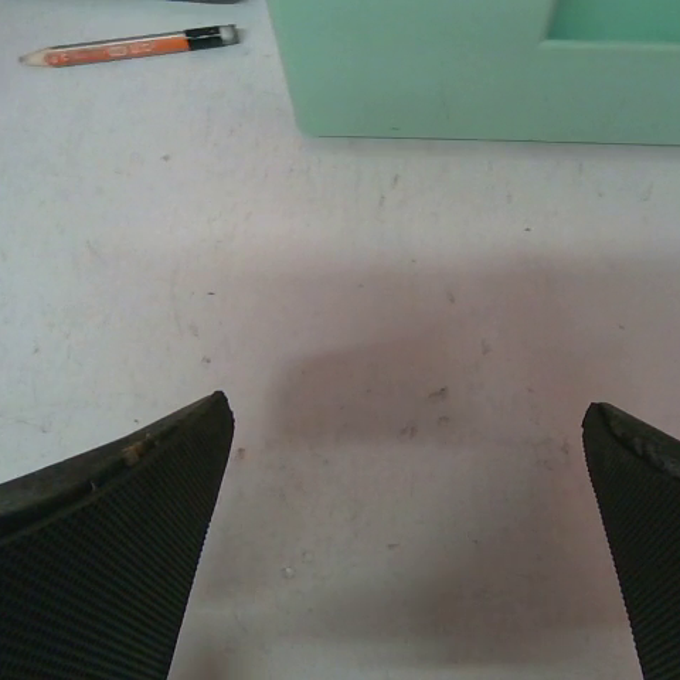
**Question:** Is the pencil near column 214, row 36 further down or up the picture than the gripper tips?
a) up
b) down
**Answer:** a)

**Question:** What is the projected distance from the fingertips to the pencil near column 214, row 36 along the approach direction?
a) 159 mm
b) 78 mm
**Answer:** a)

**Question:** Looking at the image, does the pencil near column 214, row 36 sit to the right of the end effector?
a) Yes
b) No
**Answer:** b)

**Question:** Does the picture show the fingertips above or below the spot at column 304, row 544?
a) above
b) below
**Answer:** a)

